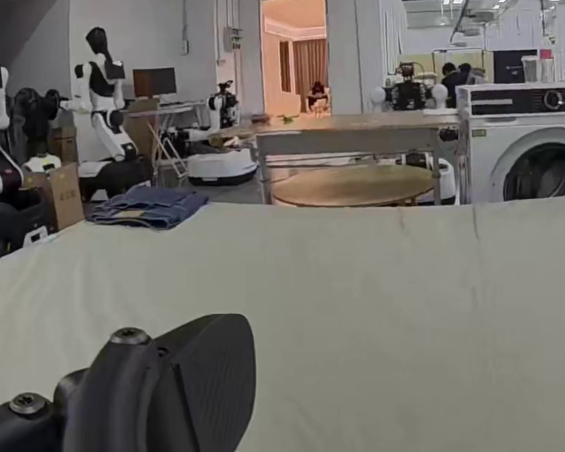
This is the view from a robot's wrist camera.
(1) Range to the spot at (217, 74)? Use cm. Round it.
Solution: 586
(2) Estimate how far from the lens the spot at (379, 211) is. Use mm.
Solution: 993
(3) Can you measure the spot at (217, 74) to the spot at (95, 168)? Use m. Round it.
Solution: 2.98
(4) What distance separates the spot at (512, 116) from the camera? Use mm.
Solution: 1161
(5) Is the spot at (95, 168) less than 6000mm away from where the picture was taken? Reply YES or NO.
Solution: YES
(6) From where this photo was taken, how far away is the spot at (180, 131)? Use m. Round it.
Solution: 3.99
